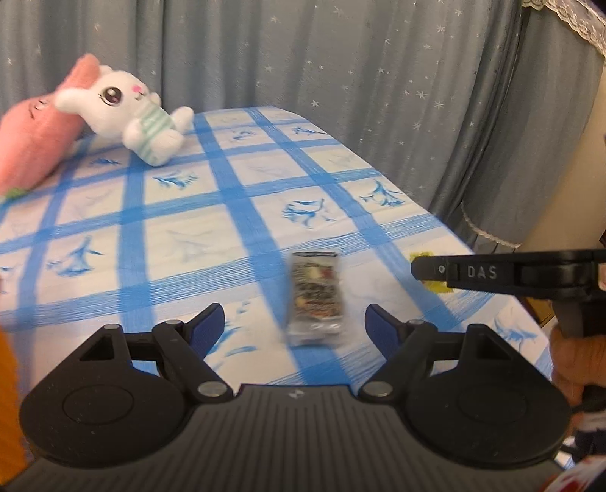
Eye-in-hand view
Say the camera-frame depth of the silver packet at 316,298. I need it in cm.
approx. 20.0 cm
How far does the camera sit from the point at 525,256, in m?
approx. 0.092 m
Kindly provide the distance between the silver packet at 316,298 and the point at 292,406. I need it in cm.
approx. 14.6 cm
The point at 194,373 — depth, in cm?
approx. 6.5 cm
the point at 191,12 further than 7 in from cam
yes
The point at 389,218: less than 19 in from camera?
yes
